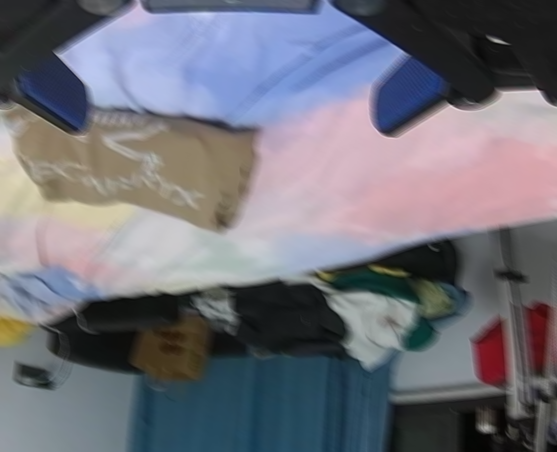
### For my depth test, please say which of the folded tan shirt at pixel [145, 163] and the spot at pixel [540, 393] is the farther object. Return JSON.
{"value": "spot at pixel [540, 393]"}

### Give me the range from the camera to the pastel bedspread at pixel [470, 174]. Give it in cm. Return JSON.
{"value_cm": 58.4}

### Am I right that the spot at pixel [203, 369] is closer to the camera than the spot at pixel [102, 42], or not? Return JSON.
{"value": false}

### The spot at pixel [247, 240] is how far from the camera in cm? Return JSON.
{"value_cm": 80.4}

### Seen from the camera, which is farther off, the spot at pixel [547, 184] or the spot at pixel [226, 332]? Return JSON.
{"value": "spot at pixel [226, 332]"}

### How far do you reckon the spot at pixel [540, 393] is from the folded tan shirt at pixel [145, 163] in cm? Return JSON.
{"value_cm": 125.4}

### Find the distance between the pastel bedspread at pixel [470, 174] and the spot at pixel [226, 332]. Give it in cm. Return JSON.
{"value_cm": 171.0}

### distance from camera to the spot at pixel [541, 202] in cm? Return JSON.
{"value_cm": 62.5}

